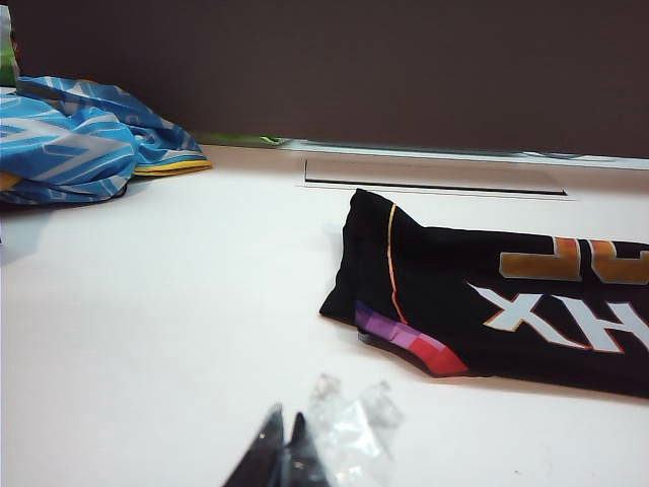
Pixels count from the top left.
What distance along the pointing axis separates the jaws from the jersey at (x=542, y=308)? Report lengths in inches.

10

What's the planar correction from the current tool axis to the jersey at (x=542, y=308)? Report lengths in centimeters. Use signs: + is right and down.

(18, 16)

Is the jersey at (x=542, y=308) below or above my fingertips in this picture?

above

